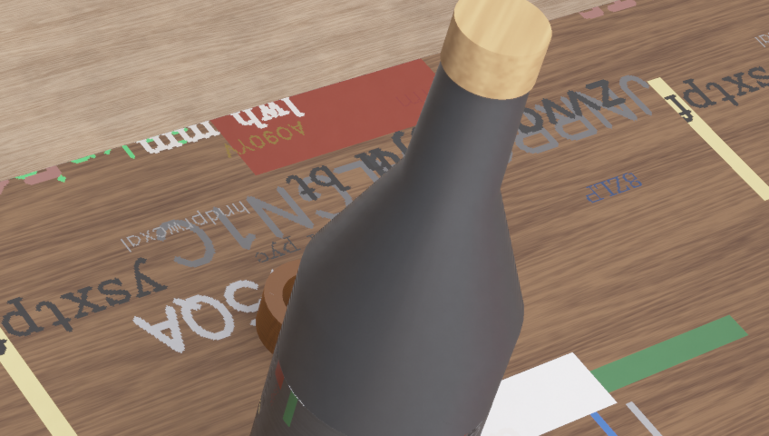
Q1. Give the range difference of the surface at [273, 113] relative to the surface at [471, 88].
A: 19.4 cm B: 41.0 cm
A1. B

Q2. Give the range difference of the surface at [756, 259] relative to the surface at [408, 347].
A: 12.4 cm B: 63.4 cm C: 21.3 cm D: 36.8 cm
A2. D

Q3. Give the range difference of the surface at [530, 279] relative to the surface at [495, 302].
A: 31.5 cm B: 15.4 cm
A3. A

Q4. What distance separates the surface at [754, 284] from the camera?
A: 110.9 cm B: 171.9 cm C: 266.4 cm D: 71.6 cm
A4. A

Q5. The surface at [756, 259] to the surface at [495, 302], how far?
A: 54.4 cm B: 38.7 cm
A5. B

